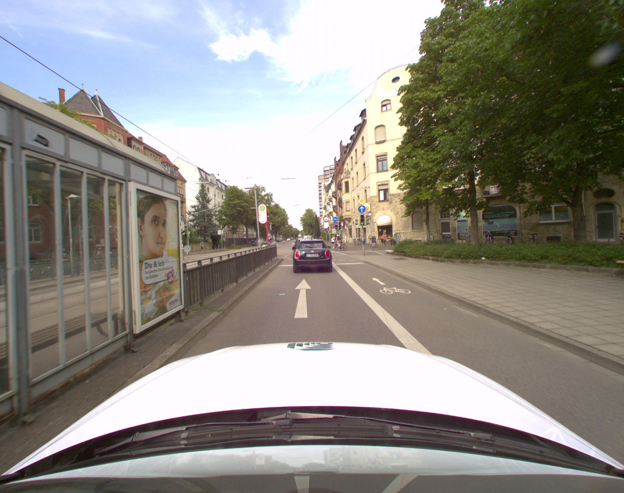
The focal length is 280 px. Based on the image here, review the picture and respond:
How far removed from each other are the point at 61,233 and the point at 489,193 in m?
30.9

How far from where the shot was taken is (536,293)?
6.10 meters

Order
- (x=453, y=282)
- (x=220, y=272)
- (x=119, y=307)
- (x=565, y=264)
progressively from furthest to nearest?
(x=565, y=264) > (x=453, y=282) > (x=220, y=272) > (x=119, y=307)

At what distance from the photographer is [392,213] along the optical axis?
106 feet

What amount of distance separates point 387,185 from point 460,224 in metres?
8.84

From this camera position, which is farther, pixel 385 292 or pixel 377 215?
pixel 377 215

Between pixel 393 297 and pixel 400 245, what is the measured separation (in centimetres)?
1231

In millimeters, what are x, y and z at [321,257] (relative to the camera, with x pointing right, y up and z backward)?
(400, -438, -11499)

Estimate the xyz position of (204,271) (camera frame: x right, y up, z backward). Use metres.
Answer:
(-2.32, -0.54, -6.01)

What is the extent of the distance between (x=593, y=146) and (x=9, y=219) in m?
15.7

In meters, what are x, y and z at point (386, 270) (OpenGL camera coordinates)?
(3.14, -0.98, -11.83)

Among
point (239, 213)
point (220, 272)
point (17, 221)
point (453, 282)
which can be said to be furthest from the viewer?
point (239, 213)

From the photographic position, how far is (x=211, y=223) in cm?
5178

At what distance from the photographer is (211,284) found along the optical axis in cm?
633

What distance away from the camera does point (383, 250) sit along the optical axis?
25.4 metres

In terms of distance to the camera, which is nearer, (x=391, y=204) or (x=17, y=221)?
(x=17, y=221)

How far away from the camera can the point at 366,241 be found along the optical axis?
115ft

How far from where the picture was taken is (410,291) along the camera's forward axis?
24.2ft

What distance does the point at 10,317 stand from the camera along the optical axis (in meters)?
2.02

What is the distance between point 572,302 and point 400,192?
1097 inches

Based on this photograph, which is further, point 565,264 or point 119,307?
point 565,264

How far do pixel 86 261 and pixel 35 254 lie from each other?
1.84ft

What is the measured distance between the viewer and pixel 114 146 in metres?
3.08
